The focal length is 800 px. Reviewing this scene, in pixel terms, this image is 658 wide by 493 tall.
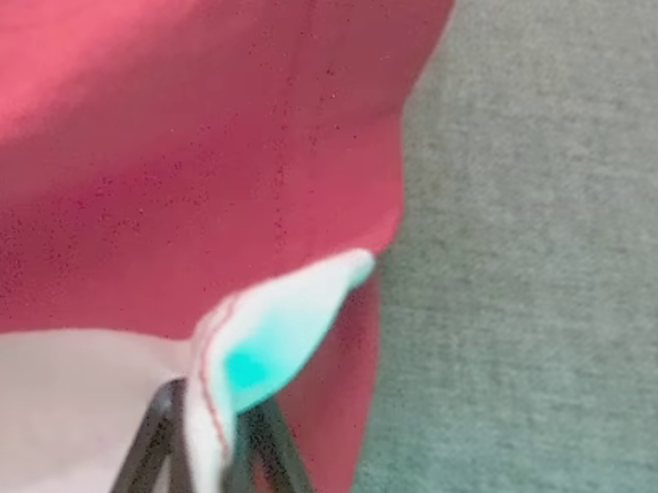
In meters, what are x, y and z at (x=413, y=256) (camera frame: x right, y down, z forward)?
(0.013, 0.002, 0.133)

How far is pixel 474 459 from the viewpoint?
0.11 m

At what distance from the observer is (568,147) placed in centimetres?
15.6

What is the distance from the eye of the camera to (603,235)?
14.2 centimetres

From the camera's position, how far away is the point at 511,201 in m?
0.14

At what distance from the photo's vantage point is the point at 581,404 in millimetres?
120

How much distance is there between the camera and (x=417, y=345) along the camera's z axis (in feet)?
0.40

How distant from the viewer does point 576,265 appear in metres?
0.14

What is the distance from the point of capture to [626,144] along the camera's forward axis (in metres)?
0.16

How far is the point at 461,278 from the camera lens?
132 millimetres

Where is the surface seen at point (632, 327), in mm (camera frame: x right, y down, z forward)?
(45, 12, 130)
